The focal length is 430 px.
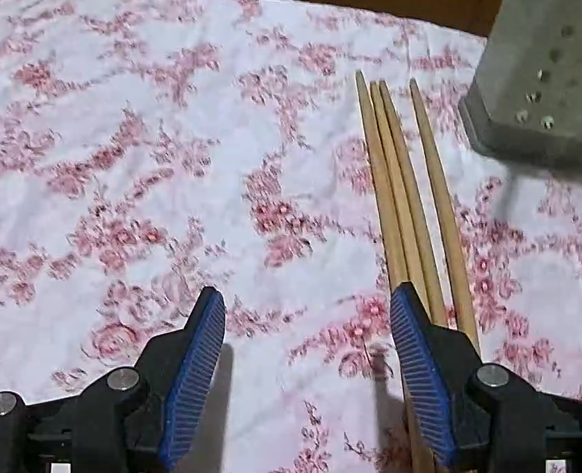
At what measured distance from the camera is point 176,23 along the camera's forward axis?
28.3 cm

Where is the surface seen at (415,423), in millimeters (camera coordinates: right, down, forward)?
(43, 68, 139)

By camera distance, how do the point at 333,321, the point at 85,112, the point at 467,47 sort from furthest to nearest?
the point at 467,47
the point at 85,112
the point at 333,321

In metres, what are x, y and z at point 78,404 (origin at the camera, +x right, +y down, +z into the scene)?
(-0.041, 0.034, 0.072)

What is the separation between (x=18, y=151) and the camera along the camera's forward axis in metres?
0.193

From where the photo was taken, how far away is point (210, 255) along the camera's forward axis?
6.79 inches

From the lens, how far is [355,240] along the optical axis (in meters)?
0.185

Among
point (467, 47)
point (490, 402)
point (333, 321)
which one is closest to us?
point (490, 402)

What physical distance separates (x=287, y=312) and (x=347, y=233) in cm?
4.7

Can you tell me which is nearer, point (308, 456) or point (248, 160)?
point (308, 456)

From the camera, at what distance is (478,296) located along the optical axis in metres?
0.173

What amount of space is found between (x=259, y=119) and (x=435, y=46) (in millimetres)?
174

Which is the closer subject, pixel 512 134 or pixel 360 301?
pixel 360 301

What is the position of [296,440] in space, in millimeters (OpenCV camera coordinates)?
(1, 69, 134)

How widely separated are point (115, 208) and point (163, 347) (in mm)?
106

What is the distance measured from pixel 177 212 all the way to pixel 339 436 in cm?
11.3

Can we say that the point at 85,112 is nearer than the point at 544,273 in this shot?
No

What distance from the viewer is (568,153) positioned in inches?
8.76

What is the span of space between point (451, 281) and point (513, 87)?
0.110 m

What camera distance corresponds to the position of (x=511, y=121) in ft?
0.693

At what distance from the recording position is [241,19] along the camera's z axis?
292 mm

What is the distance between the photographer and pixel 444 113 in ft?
0.815

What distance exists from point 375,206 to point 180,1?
24.5cm
